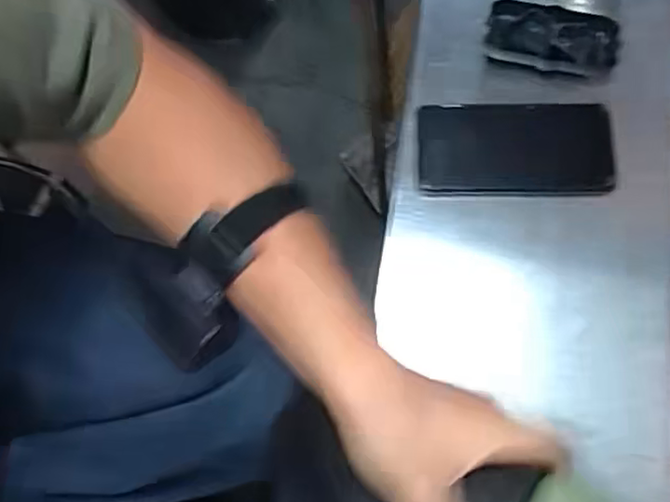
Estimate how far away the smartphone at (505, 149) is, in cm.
51.9
